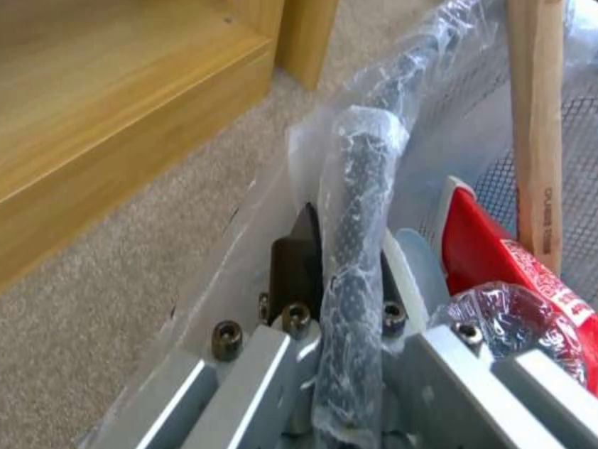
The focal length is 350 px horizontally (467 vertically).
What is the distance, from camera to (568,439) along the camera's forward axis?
6.9 cm

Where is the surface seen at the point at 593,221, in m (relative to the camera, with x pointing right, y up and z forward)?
(0.153, 0.001, 0.184)

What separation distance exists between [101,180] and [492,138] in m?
0.405

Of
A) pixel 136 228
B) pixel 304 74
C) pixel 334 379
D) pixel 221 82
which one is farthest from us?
pixel 304 74

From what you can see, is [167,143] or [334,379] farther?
[167,143]

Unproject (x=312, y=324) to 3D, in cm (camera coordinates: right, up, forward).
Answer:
(0.4, -2.0, 9.5)

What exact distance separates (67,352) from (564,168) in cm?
43.2

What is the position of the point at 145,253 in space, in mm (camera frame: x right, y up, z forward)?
(-192, -27, 430)

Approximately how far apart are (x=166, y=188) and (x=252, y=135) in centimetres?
16.6

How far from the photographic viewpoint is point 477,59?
0.136m

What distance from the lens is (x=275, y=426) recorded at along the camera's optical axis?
81 millimetres

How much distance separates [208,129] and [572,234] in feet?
1.545

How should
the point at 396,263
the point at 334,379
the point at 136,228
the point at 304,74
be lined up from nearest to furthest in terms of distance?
the point at 334,379, the point at 396,263, the point at 136,228, the point at 304,74

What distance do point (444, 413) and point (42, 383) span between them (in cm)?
39.2

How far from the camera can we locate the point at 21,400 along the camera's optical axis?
321 millimetres

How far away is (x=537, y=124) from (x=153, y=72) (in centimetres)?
45.6

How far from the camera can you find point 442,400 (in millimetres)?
80

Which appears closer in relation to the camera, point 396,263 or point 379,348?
point 379,348

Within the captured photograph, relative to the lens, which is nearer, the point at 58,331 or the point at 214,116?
the point at 58,331

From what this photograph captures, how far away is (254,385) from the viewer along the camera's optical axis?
0.076 metres

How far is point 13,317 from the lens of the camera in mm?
353

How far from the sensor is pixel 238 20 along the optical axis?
1.919 feet

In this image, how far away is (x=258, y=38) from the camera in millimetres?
573
